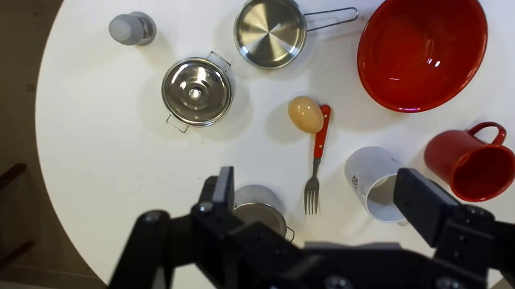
### Could you estimate how far the pot near (255, 193) is from the camera? Roughly is fine.
0.49m

### Estimate the real-world distance between the egg near (305, 114) and the knobbed lid near (195, 93). Roughly is fine.
0.16m

### How far is it from the pot near (255, 193) over to the grey bottle near (130, 29)? Roughly is fine.
0.30m

### is the red-handled fork near (320, 140) more distant from the lens than the grey bottle near (130, 29)
Yes or no?
yes

### Which one is more in the foreground, the red bowl near (418, 51) or the point at (63, 264)?
the red bowl near (418, 51)

### please estimate depth for the knobbed lid near (195, 93)
Roughly is fine.
0.42m

### How far does the camera sit from the red mug near (451, 155)? Roughly is fine.
0.43m

